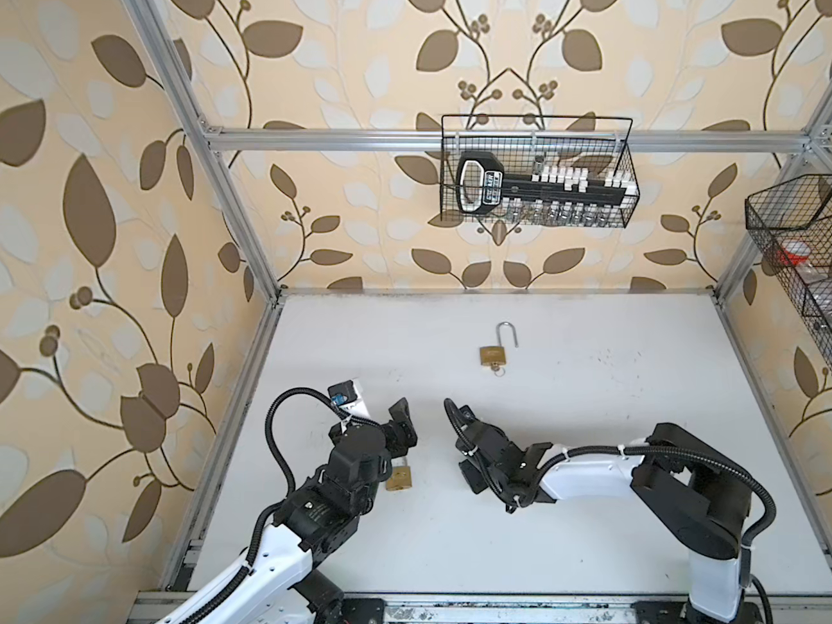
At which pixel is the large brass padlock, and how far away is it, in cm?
(490, 354), 108.4 cm
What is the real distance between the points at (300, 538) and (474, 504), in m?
0.358
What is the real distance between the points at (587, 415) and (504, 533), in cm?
29.9
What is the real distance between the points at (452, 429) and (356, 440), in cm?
16.1
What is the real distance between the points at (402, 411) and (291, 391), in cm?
16.4
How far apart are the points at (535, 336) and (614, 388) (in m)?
0.216
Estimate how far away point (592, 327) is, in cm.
114.5
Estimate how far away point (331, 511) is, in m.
0.583
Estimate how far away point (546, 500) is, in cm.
66.7
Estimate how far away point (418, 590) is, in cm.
78.9
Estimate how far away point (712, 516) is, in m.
0.488
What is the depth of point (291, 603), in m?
0.631
